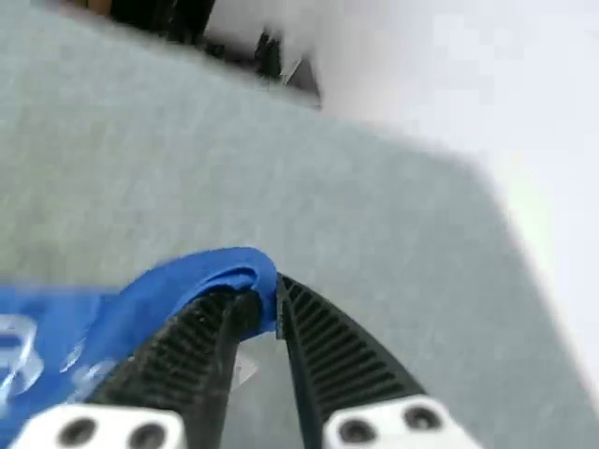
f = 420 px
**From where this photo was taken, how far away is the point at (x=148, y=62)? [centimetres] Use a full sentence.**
In camera coordinates, the point at (x=148, y=62) has a depth of 37.5 cm.

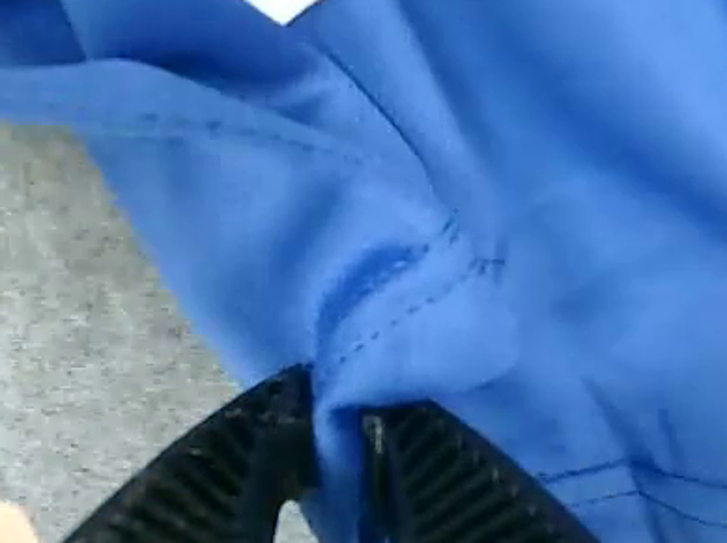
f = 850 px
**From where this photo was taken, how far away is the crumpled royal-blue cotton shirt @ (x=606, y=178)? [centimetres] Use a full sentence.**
In camera coordinates, the crumpled royal-blue cotton shirt @ (x=606, y=178) has a depth of 14.0 cm.

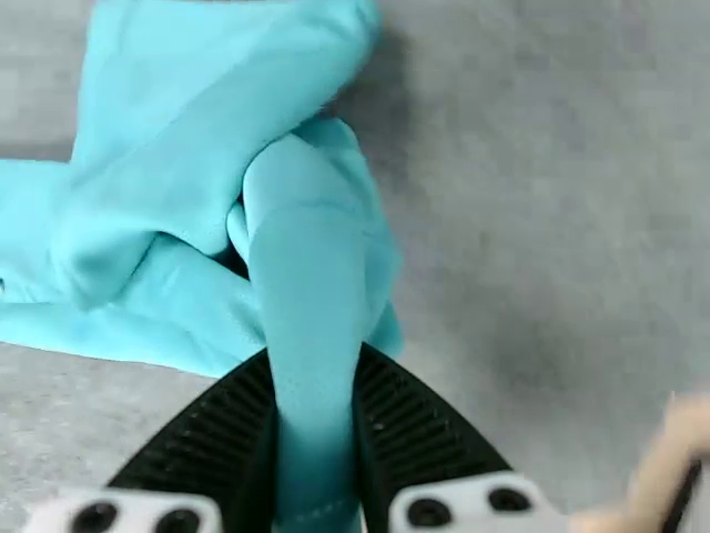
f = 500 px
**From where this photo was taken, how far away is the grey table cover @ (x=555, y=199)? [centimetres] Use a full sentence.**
In camera coordinates, the grey table cover @ (x=555, y=199) has a depth of 24.5 cm.

